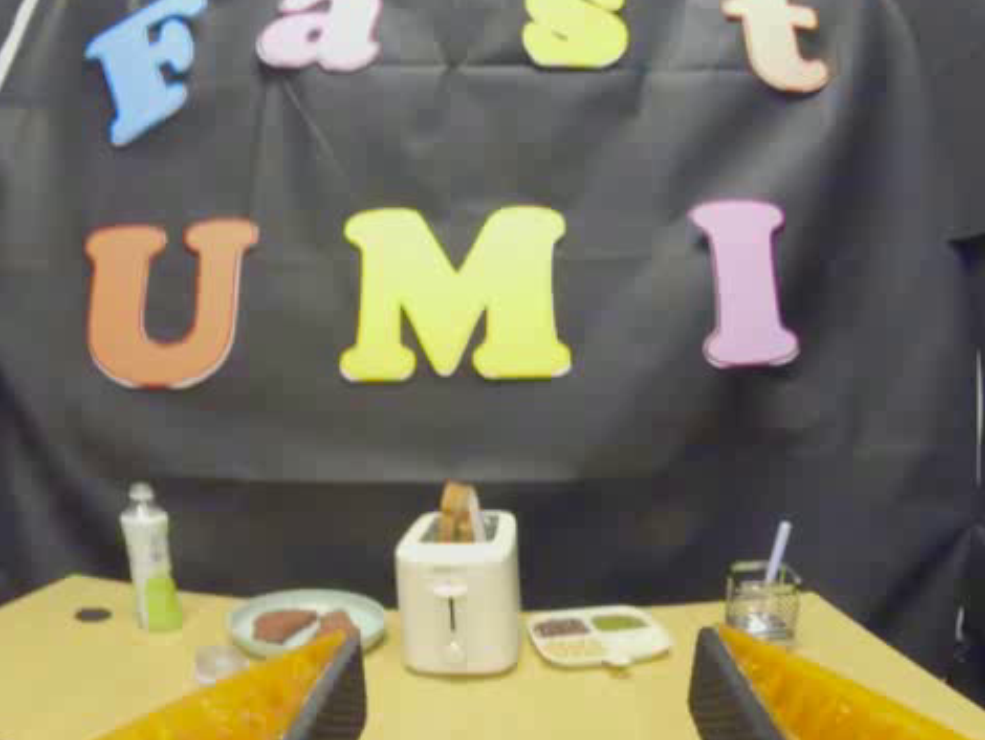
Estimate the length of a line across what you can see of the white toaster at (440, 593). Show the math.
Real size ≈ 12.7 cm
Endpoints: (397, 595), (519, 591)
Size in the image = √((519 − 397)² + (595 − 591)²) = 122 px
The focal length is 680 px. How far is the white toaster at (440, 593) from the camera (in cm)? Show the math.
Distance = focal length × real size ÷ size in the image = 680 × 12.7 ÷ 122 = 70.8 cm
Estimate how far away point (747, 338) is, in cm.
102.9
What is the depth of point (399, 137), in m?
1.015
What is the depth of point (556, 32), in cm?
104.1
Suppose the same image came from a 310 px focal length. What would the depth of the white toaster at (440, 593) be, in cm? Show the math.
Distance = focal length × real size ÷ size in the image = 310 × 12.7 ÷ 122 = 32.3 cm
